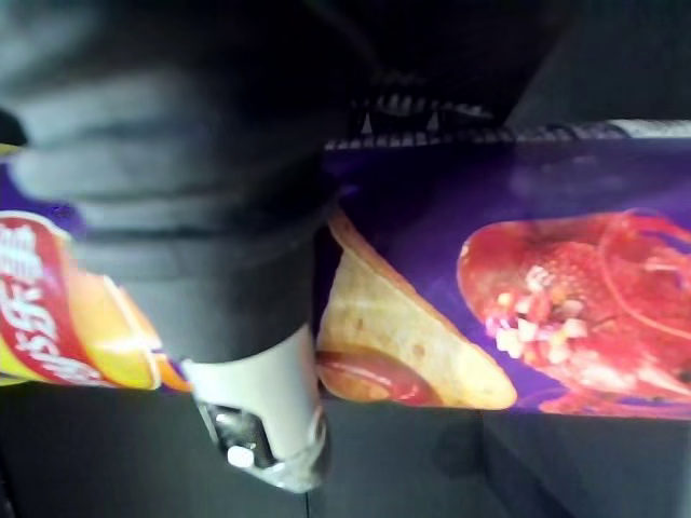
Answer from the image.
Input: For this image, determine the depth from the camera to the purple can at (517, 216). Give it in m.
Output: 0.070 metres.
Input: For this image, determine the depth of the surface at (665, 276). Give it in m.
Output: 0.065 metres.
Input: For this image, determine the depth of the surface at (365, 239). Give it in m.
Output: 0.075 metres.
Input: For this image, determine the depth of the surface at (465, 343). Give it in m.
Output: 0.076 metres.
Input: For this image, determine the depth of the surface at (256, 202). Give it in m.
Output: 0.051 metres.
